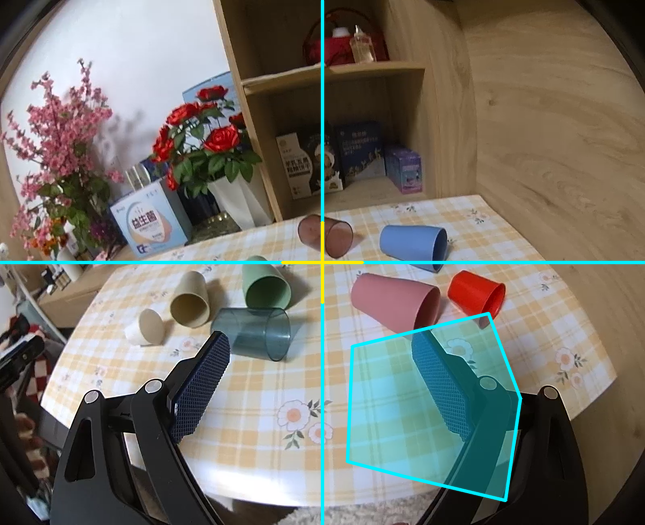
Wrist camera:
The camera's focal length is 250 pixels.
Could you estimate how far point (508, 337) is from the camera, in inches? 9.8in from the camera.
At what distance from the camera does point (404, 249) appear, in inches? It's 15.2in away.
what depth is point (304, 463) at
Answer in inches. 7.9in or so.
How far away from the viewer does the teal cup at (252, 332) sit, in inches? Its depth is about 11.2in.
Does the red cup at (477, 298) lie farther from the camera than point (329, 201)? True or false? false
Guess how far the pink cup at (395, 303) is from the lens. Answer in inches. It's 10.9in away.
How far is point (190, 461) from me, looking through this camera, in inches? Roughly 8.1in.
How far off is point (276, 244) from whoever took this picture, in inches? Point (276, 244) sits about 22.1in away.
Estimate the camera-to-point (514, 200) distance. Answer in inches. About 15.9in.
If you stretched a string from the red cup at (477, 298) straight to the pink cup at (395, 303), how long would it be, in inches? They're about 4.3in apart.
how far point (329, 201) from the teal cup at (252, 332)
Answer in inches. Around 21.5in, point to point.
